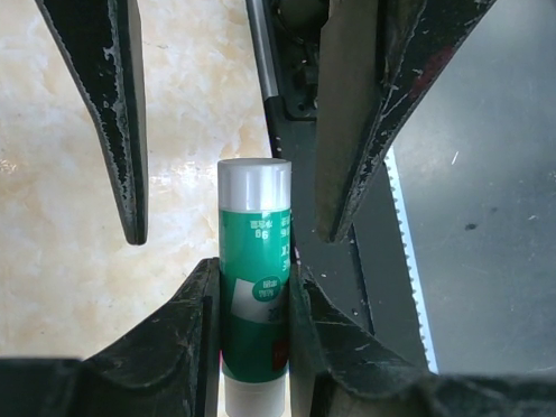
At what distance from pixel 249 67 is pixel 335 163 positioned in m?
0.33

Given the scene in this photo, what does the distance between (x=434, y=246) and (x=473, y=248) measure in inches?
2.14

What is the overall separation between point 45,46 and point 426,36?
0.34 m

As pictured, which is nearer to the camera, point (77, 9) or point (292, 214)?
point (77, 9)

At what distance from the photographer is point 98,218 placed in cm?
34.5

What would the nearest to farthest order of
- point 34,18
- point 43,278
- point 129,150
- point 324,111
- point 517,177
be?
point 129,150
point 324,111
point 43,278
point 34,18
point 517,177

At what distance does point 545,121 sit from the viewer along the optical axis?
61.7 cm

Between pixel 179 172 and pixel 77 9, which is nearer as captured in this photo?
pixel 77 9

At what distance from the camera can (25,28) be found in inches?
13.75

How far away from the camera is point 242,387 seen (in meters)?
0.13

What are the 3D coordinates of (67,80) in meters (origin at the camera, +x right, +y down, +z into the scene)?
(-0.158, -0.096, 0.356)

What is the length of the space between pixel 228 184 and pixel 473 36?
562 millimetres

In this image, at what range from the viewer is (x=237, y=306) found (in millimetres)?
127

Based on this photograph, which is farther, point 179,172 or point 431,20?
point 179,172

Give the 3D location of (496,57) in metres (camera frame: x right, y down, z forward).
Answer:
(0.263, -0.182, 0.600)

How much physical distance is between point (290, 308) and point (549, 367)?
1.678 feet

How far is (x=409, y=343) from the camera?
444 millimetres

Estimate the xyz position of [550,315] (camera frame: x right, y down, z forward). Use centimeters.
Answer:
(30.0, 11.8, 54.6)

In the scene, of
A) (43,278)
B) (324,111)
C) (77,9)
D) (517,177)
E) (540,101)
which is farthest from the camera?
(540,101)

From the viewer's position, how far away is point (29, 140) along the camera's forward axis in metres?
0.33

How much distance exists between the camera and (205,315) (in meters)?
0.10

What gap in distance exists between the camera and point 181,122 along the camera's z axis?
392 mm

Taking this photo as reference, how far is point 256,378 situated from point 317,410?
0.178 feet
